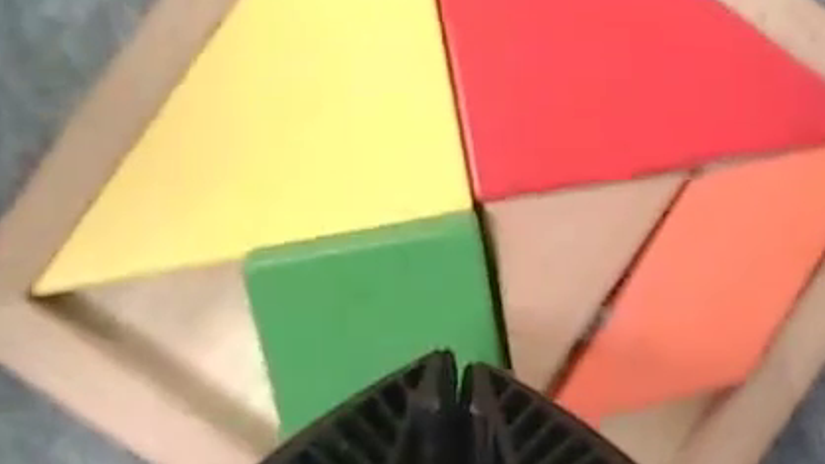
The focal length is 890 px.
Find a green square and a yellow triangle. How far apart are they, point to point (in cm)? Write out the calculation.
Green square: pixel (368, 312), depth ≈ 14.3 cm
Yellow triangle: pixel (289, 145), depth ≈ 14.3 cm
Difference in the image plane ≈ 3.0 cm
Depth difference = 14.3 − 14.3 = 0.0 cm
Straight-line distance = √(difference in the image plane² + depth difference²) = √(3.0² + 0.0²) = 3.0 cm
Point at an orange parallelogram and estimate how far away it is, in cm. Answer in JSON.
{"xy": [723, 263], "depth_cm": 14.8}
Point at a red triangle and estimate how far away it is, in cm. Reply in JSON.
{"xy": [585, 46], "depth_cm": 14.5}
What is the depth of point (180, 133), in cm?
14.2
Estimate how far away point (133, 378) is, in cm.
14.2
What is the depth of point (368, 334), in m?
0.144
